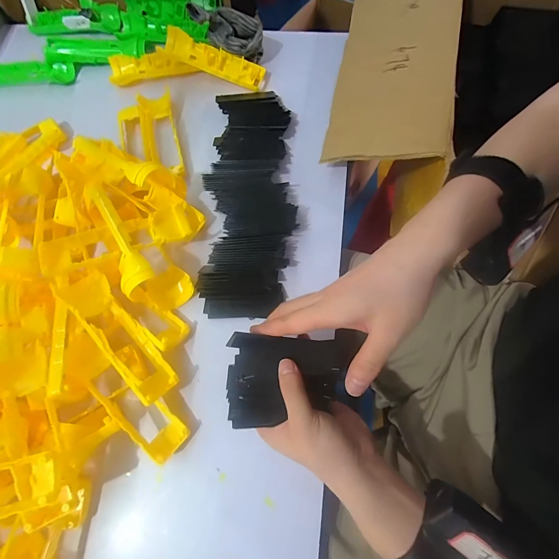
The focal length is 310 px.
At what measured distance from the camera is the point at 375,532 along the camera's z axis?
0.801 feet

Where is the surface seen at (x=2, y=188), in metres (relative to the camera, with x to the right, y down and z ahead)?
(-0.338, -0.111, 0.374)

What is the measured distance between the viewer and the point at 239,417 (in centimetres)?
28.9

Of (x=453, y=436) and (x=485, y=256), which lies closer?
(x=485, y=256)

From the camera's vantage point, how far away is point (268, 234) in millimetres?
380

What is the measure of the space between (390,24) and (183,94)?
12.28 inches

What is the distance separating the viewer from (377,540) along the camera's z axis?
24.4 cm

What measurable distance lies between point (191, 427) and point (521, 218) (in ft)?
1.227

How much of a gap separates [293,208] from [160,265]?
0.193 meters

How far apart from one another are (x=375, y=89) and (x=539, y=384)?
0.376m

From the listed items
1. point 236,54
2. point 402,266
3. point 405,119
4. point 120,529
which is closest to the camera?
point 402,266

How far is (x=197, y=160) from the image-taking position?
44.7cm

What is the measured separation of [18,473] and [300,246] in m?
0.370

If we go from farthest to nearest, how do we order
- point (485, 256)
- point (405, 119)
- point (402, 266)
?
point (405, 119), point (485, 256), point (402, 266)

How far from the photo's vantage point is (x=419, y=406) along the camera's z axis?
1.269ft

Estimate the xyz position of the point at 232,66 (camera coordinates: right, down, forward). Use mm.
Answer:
(-74, -337, 485)

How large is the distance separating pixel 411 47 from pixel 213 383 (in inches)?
18.80

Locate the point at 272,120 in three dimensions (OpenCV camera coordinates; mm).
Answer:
(-10, -231, 444)

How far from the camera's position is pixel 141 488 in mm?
330

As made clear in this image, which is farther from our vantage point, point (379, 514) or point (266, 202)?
point (266, 202)

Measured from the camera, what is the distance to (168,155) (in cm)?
46.3

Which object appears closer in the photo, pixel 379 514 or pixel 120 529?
pixel 379 514

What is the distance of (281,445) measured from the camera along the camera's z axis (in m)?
0.281
